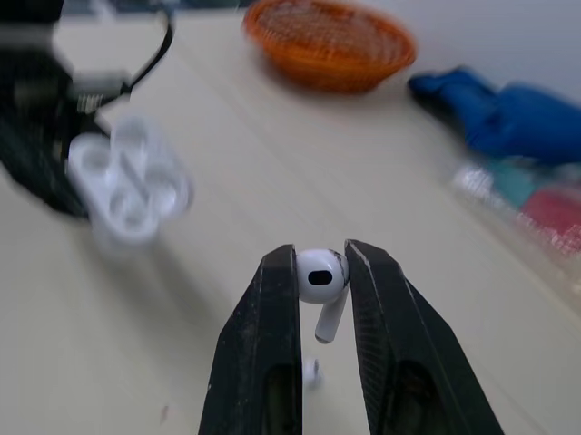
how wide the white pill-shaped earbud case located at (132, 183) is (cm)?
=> 4.6
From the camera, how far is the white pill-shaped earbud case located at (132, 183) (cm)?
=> 16.5
